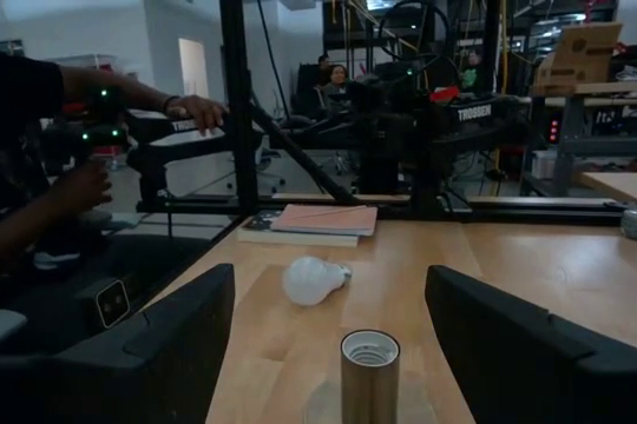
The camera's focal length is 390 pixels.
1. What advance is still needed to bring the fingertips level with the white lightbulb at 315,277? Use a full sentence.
The gripper's remaining advance to be level with the white lightbulb at 315,277 is 301 millimeters.
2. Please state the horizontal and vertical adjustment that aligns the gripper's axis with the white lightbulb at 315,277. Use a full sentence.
Aligning the claw with the white lightbulb at 315,277 in the end effector's frame takes 15 millimeters to the right and 173 millimeters down.
